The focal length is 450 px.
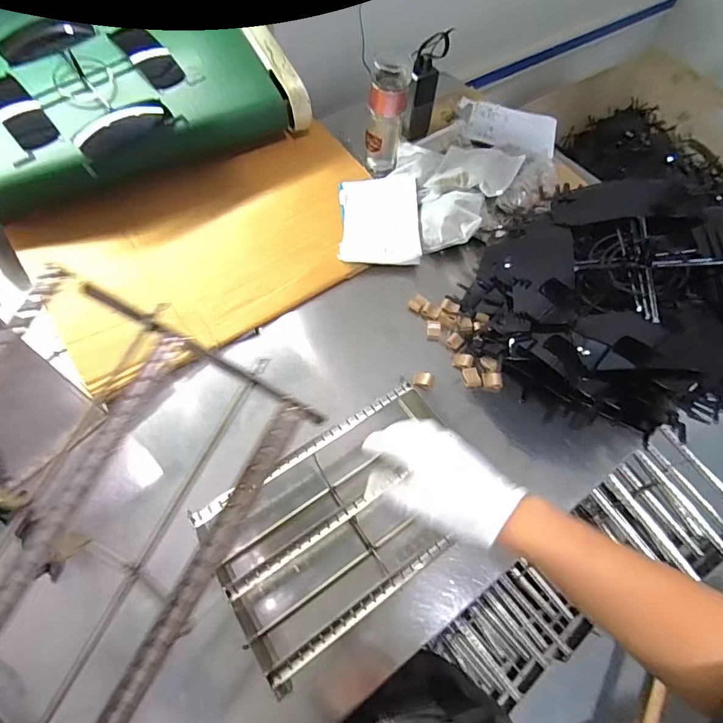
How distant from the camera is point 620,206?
2.405 ft

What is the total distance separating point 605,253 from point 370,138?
456 mm

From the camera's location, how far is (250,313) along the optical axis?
2.305 feet

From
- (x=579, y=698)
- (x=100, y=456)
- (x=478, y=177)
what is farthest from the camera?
(x=579, y=698)

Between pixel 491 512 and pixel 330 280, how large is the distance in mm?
457

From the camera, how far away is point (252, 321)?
0.699 m

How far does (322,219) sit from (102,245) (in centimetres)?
36.0

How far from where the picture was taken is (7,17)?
2.505 ft

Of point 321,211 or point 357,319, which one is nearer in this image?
point 357,319

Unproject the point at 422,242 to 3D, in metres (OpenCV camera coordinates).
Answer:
(0.104, -0.202, 0.771)

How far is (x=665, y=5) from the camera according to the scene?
6.323 feet

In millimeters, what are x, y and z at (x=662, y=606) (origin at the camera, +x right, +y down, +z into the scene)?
(229, 186, 346)

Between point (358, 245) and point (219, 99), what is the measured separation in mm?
347

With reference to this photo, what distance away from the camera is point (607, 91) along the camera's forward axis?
169.3 cm

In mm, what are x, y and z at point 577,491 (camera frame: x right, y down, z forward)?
(306, 183, 644)

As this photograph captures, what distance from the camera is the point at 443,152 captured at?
33.46 inches

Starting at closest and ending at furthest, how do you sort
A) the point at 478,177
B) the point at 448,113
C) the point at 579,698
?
1. the point at 478,177
2. the point at 448,113
3. the point at 579,698

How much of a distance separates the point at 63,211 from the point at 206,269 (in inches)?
9.54

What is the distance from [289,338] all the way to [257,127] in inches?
16.37

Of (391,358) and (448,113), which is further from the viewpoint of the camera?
(448,113)

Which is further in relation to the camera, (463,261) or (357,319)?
(463,261)

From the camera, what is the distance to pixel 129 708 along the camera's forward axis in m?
0.252

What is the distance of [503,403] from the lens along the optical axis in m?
0.662
